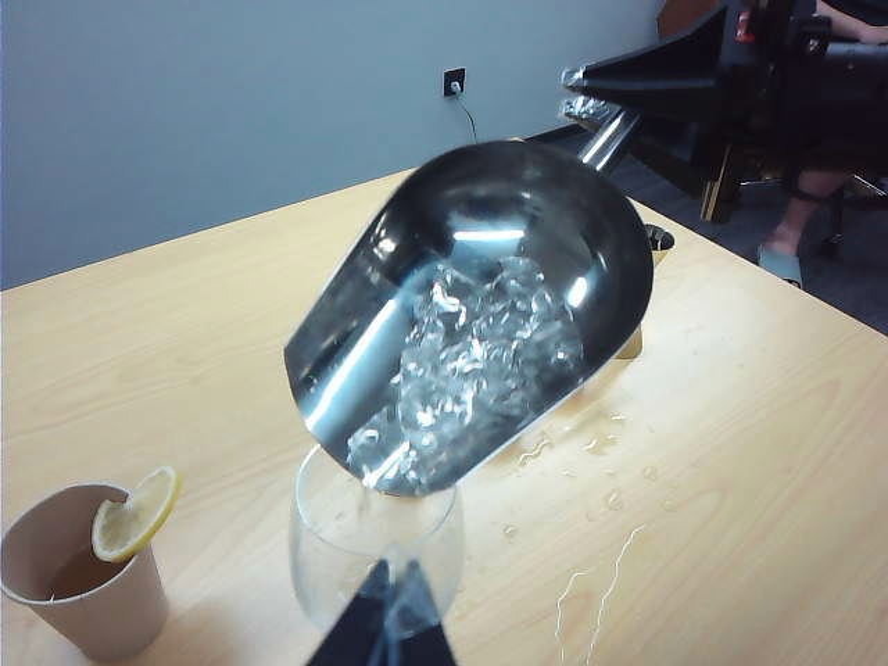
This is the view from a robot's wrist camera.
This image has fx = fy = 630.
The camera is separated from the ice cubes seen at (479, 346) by 0.258 m.
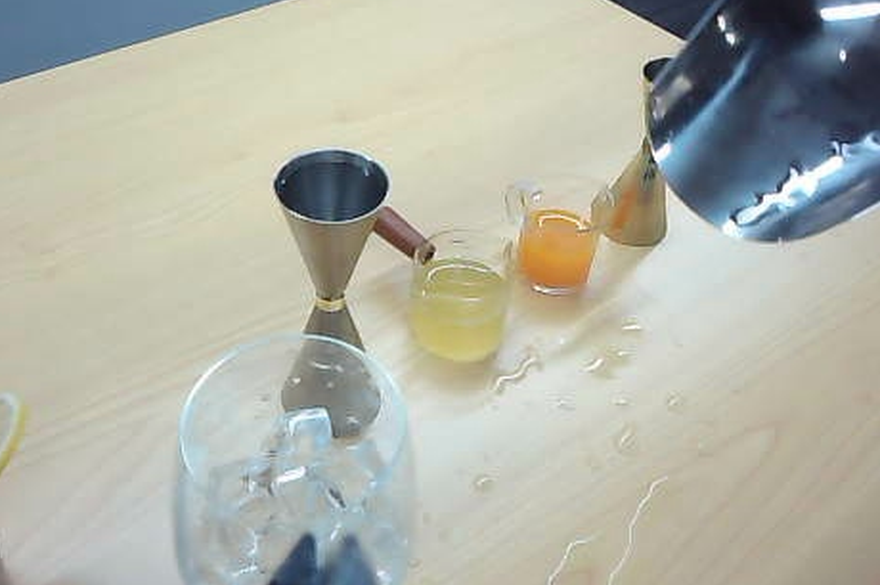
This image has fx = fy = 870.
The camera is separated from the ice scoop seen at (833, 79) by 0.298 m.
